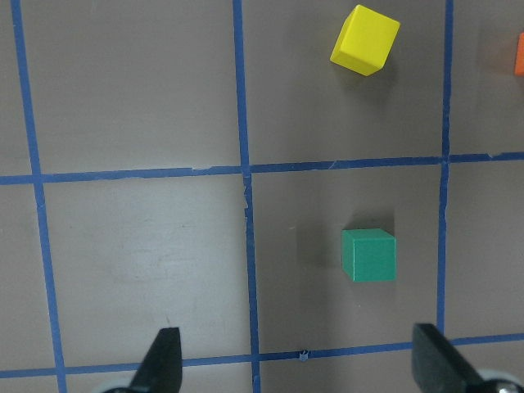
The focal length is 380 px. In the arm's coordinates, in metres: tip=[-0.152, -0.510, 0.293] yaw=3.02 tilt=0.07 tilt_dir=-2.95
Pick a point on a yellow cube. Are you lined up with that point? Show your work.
Yellow cube: at (364, 39)
Spot straight below the gripper: (260, 223)
Error right in the image ≈ 0.108 m
Error up in the image ≈ 0.196 m
Image right, in the arm's axes = (cos(yaw), sin(yaw)) = (cos(3.02), sin(3.02)) = (-0.993, 0.121)
Image up, in the arm's axes = (-sin(yaw), cos(yaw)) = (-0.121, -0.993)
Move = error right × image right + error up × image up = 0.108 × (-0.993, 0.121) + 0.196 × (-0.121, -0.993) = (-0.131, -0.182) m
New position = tip + move = (-0.152, -0.510) + (-0.131, -0.182) = (-0.283, -0.692) m
Distance to move = √((-0.131)² + (-0.182)²) = 0.224 m
Lined up (within 0.02 m)? 0.224 ≥ 0.02, so no
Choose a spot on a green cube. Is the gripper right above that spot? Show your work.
Green cube: at (368, 255)
Spot straight below the gripper: (260, 223)
Error right in the image ≈ 0.116 m
Error up in the image ≈ -0.030 m
Image right, in the arm's axes = (cos(yaw), sin(yaw)) = (cos(3.02), sin(3.02)) = (-0.993, 0.121)
Image up, in the arm's axes = (-sin(yaw), cos(yaw)) = (-0.121, -0.993)
Move = error right × image right + error up × image up = 0.116 × (-0.993, 0.121) + (-0.030) × (-0.121, -0.993) = (-0.112, 0.044) m
New position = tip + move = (-0.152, -0.510) + (-0.112, 0.044) = (-0.264, -0.466) m
Distance to move = √((-0.112)² + 0.044²) = 0.120 m
Lined up (within 0.02 m)? 0.120 ≥ 0.02, so no
